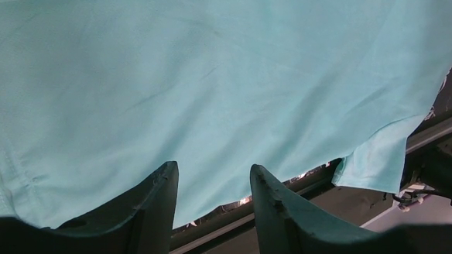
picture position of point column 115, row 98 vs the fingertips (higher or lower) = higher
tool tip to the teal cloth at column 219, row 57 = 13.1 centimetres
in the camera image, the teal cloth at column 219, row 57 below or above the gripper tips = above
